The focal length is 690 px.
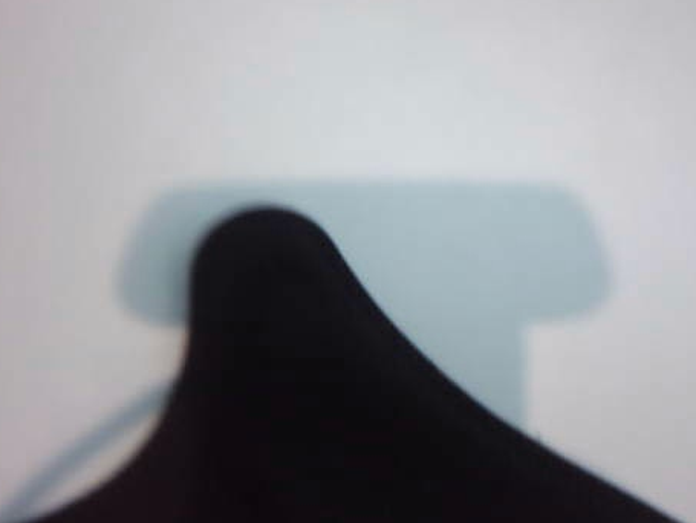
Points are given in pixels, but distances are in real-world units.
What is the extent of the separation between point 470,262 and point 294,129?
0.135ft

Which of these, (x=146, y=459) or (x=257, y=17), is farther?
(x=257, y=17)

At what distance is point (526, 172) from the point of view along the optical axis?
0.129 meters

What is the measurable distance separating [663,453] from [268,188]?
8.4 centimetres

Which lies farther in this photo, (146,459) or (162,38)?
(162,38)

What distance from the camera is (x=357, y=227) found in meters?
0.127

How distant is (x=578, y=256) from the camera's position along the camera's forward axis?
0.126m

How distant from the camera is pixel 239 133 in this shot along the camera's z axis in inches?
5.19

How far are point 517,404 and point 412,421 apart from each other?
0.020 m

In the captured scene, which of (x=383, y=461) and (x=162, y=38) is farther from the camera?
(x=162, y=38)

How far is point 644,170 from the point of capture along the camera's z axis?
0.129 metres

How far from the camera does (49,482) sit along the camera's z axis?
0.387ft

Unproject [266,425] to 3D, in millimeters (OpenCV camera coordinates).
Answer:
(-13, 27, 115)

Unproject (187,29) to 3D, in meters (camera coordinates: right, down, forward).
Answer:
(-0.031, -0.044, 0.137)

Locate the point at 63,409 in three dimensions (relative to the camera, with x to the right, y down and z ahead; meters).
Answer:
(-0.049, 0.025, 0.121)

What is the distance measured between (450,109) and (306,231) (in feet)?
0.123

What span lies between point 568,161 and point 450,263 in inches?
1.18

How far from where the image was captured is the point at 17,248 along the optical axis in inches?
5.02

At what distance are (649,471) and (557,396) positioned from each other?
0.020 meters

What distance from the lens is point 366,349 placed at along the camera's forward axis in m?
0.117

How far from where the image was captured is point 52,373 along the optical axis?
0.122 m
